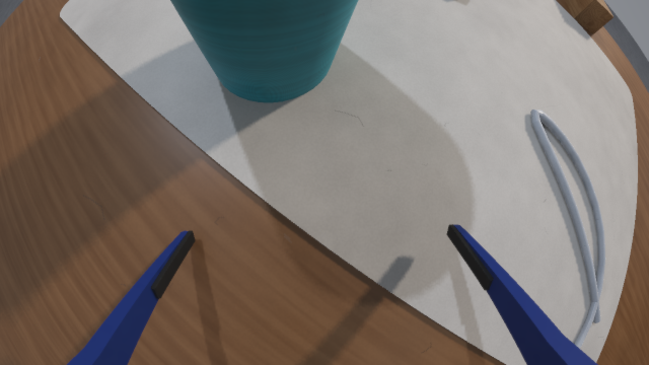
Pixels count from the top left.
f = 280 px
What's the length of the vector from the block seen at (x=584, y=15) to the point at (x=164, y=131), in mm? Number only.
370

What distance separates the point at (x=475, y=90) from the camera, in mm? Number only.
114

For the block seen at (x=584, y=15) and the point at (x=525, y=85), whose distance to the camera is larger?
block seen at (x=584, y=15)

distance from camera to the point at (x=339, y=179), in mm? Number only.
97

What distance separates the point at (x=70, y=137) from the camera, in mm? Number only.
90

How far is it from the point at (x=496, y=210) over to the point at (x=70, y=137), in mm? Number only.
195

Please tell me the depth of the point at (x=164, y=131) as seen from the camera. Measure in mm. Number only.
96

